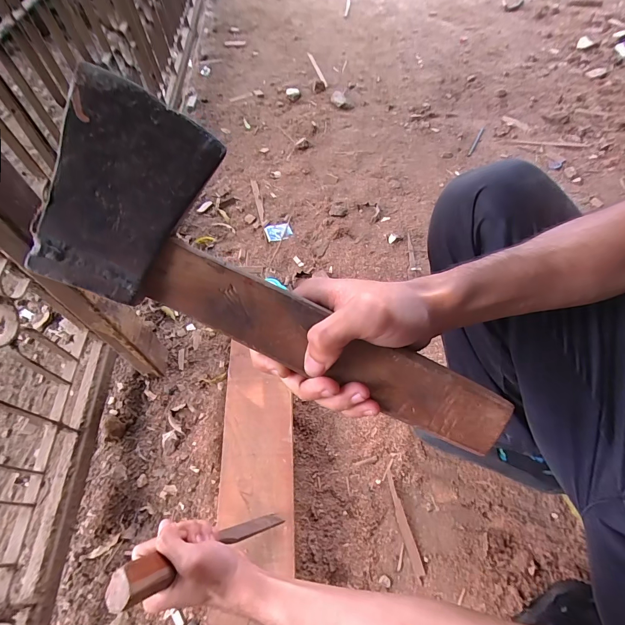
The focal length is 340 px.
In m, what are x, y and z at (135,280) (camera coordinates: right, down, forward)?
(-0.096, -0.017, 0.185)

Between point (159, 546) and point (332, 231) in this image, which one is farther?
point (332, 231)

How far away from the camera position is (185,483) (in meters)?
0.596

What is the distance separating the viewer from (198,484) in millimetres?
592

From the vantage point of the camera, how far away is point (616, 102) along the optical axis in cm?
113.9

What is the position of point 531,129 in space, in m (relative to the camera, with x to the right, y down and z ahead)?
(0.701, -0.587, 1.097)

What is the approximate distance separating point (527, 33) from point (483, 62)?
313 millimetres

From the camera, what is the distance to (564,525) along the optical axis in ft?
1.743

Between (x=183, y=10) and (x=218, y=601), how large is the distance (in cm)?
202.0

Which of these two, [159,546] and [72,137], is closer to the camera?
[72,137]

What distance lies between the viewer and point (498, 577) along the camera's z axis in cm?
49.0

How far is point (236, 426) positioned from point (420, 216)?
0.698m

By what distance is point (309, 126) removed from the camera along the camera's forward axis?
46.35 inches

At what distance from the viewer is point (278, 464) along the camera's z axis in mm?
542

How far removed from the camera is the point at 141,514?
0.584m

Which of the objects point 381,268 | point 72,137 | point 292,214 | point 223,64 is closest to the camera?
point 72,137

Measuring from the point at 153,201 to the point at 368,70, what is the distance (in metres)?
1.587

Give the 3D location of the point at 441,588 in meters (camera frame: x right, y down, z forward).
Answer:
(0.185, 0.396, 0.490)

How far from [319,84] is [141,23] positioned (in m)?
0.630

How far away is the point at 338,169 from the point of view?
1.045 metres

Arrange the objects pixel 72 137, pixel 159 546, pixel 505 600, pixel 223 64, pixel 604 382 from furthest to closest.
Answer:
pixel 223 64 > pixel 505 600 > pixel 604 382 > pixel 159 546 > pixel 72 137

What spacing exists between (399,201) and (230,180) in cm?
50.3

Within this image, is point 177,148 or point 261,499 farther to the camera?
point 261,499
